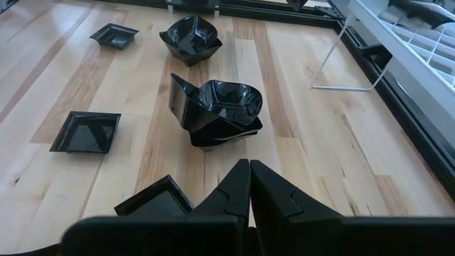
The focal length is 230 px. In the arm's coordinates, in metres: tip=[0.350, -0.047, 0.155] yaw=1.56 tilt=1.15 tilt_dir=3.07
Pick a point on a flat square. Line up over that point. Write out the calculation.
Flat square: at (86, 133)
Spot straight below the gripper: below the image
Gap right in the image ≈ -0.170 m
Gap up in the image ≈ 0.131 m
Image right, in the arm's axes = (cos(yaw), sin(yaw)) = (cos(1.56), sin(1.56)) = (0.011, 1.000)
Image up, in the arm's axes = (-sin(yaw), cos(yaw)) = (-1.000, 0.011)
Move = gap right · image right + gap up · image up = -0.170 · (0.011, 1.000) + 0.131 · (-1.000, 0.011) = (-0.133, -0.169) m
Target = tip + move = (0.350, -0.047) + (-0.133, -0.169) = (0.217, -0.216) m
Distance to move = √((-0.133)² + (-0.169)²) = 0.215 m
Already lined up (within 0.02 m)? 0.215 ≥ 0.02, so no
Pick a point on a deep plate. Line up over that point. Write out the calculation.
Deep plate: at (189, 37)
Spot straight below the gripper: below the image
Gap right in the image ≈ -0.070 m
Gap up in the image ≈ 0.340 m
Image right, in the arm's axes = (cos(yaw), sin(yaw)) = (cos(1.56), sin(1.56)) = (0.011, 1.000)
Image up, in the arm's axes = (-sin(yaw), cos(yaw)) = (-1.000, 0.011)
Move = gap right · image right + gap up · image up = -0.070 · (0.011, 1.000) + 0.340 · (-1.000, 0.011) = (-0.341, -0.066) m
Target = tip + move = (0.350, -0.047) + (-0.341, -0.066) = (0.009, -0.113) m
Distance to move = √((-0.341)² + (-0.066)²) = 0.347 m
Already lined up (within 0.02 m)? 0.347 ≥ 0.02, so no
